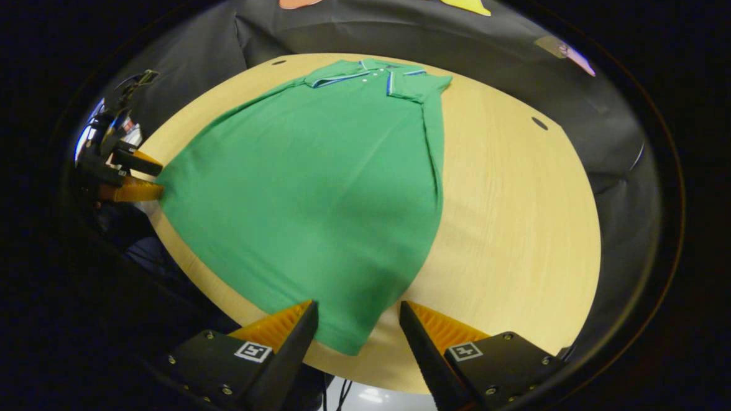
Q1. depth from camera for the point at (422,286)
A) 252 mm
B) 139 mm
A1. B) 139 mm

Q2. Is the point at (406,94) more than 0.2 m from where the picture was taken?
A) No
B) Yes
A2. B) Yes

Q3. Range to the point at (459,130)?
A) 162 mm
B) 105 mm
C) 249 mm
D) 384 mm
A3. C) 249 mm

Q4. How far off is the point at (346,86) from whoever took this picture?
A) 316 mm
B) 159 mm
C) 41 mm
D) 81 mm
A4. A) 316 mm

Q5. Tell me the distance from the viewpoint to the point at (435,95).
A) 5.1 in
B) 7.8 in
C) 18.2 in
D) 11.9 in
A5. D) 11.9 in

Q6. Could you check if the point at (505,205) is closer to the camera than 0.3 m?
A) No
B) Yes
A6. B) Yes

